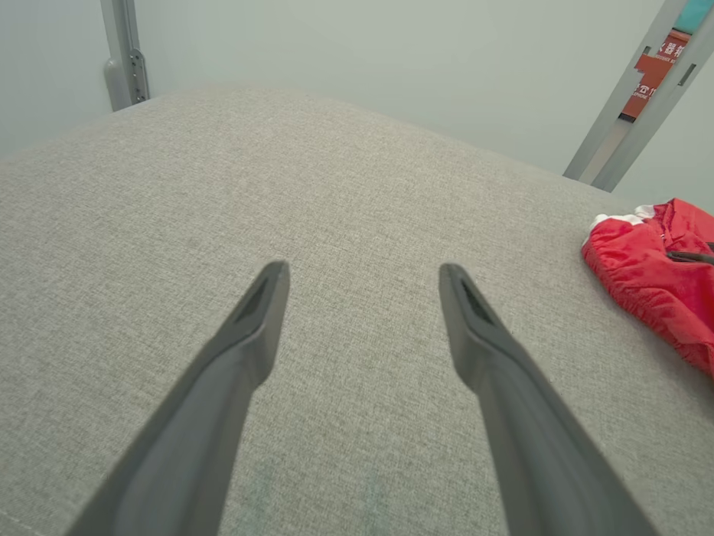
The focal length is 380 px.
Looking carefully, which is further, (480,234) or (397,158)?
(397,158)

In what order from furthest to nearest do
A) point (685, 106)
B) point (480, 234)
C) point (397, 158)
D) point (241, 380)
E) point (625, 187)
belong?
point (625, 187)
point (685, 106)
point (397, 158)
point (480, 234)
point (241, 380)

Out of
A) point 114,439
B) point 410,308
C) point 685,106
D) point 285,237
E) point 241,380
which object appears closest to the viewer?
point 241,380

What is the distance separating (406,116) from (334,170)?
483 millimetres

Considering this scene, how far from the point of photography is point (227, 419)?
0.230 ft

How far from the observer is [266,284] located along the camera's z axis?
94 millimetres

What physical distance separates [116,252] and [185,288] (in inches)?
2.06

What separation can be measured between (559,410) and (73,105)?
0.905 meters

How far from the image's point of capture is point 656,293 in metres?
0.232

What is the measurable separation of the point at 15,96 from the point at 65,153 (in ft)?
1.541

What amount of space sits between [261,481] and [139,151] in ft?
0.884

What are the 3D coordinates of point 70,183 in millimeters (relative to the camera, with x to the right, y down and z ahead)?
(-205, -60, 256)

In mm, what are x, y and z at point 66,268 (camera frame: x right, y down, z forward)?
(-167, 0, 207)

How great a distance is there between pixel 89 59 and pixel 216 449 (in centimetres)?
89.1

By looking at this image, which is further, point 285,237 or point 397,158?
point 397,158

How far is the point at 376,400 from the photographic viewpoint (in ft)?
0.615

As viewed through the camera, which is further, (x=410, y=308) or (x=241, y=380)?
(x=410, y=308)

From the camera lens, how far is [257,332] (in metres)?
0.081

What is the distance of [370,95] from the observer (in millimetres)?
730

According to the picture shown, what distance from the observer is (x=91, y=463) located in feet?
0.514

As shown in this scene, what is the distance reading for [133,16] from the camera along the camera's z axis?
0.762 meters

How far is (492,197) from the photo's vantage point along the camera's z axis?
1.108 feet

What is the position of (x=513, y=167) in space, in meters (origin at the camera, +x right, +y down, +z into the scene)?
(0.175, -0.113, 0.415)
